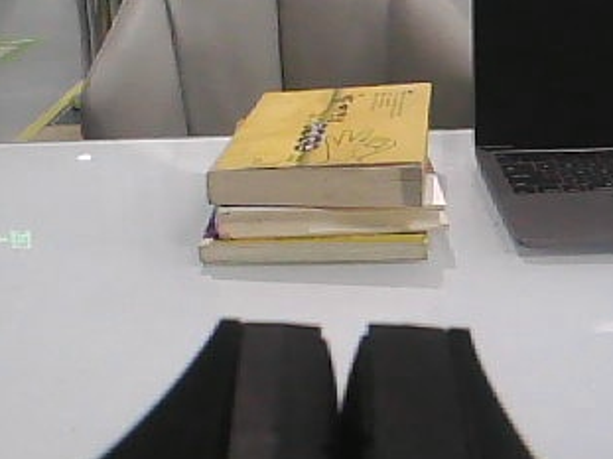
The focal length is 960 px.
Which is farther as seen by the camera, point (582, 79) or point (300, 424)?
point (582, 79)

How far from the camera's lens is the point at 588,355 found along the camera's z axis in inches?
20.42

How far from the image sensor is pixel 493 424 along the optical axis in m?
0.096

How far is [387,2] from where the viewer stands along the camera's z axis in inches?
45.61

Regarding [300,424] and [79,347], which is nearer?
[300,424]

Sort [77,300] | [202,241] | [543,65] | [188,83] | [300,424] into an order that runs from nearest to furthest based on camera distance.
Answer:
[300,424] → [77,300] → [202,241] → [543,65] → [188,83]

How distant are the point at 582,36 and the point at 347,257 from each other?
32.0 centimetres

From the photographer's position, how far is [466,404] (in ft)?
0.325

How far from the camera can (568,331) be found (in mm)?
542

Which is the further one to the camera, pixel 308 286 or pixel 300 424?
pixel 308 286

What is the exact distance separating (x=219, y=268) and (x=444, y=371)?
21.38 inches

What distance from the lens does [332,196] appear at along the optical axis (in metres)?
0.635

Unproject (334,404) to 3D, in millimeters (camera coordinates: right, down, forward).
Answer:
(3, 18, 103)

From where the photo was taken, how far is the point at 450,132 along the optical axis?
2.981 ft

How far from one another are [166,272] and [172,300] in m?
0.045

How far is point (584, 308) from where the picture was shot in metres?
0.569

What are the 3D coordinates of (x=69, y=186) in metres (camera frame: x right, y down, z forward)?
(-0.195, -0.036, 0.806)

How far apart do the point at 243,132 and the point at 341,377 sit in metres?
0.266

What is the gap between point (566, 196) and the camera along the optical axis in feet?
2.350

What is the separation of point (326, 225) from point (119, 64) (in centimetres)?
53.7

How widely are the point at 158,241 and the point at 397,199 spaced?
17.9cm

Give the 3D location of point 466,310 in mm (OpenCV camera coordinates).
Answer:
(95, 48, 574)

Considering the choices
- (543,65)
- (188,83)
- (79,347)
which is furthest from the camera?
(188,83)
